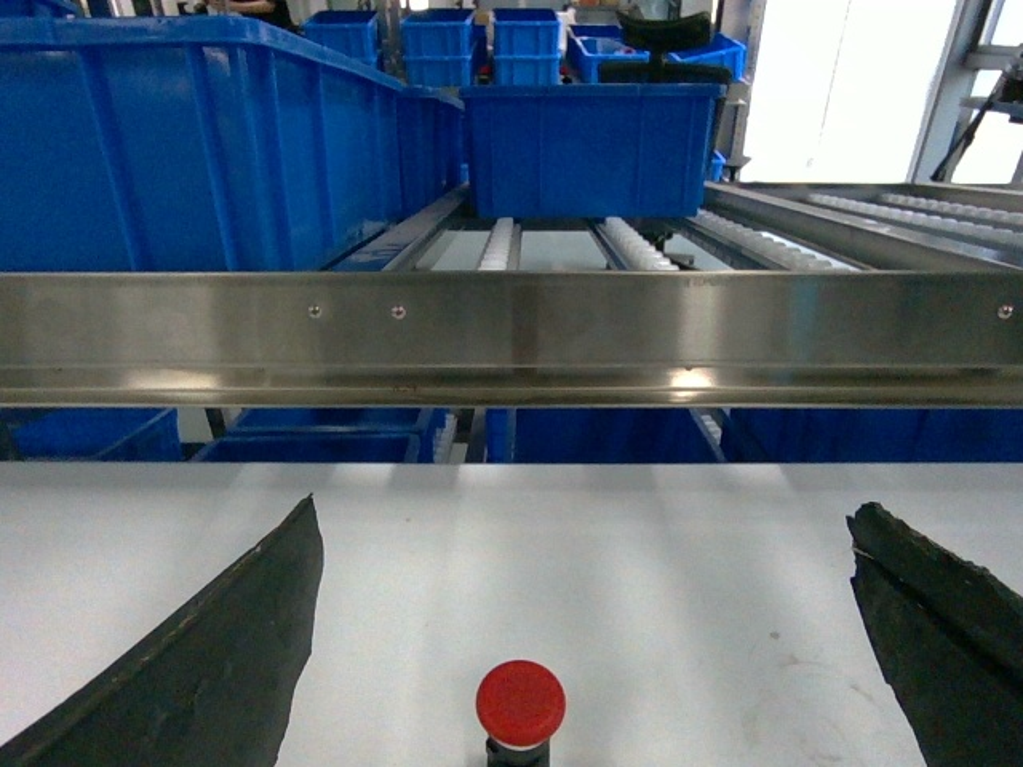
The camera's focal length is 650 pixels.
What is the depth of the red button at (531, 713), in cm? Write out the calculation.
True size: about 3.7 cm
Edges: (477, 713), (565, 713)
Size in the image = 565 - 477 = 88 px
Distance = focal length * true size / size in the image = 650 * 3.7 / 88 = 27.3 cm
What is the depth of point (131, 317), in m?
0.393
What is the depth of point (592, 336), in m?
0.425
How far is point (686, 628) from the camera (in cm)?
39.4
